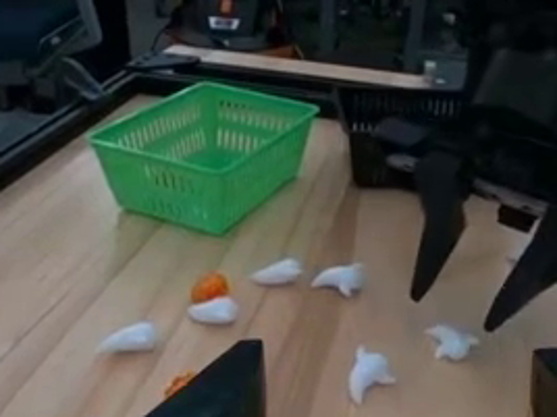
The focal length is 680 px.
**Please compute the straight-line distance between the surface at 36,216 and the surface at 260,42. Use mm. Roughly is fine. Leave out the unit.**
2114

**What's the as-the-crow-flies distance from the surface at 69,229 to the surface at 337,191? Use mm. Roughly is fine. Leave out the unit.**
203

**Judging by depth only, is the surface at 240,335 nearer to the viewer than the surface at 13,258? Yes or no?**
yes

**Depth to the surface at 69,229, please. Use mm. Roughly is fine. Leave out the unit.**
492

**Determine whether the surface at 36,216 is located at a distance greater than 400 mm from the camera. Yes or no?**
yes

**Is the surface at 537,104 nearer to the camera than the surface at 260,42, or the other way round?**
surface at 537,104

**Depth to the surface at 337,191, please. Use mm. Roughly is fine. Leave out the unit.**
550

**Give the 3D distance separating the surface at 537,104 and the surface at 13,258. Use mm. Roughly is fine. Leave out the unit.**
334

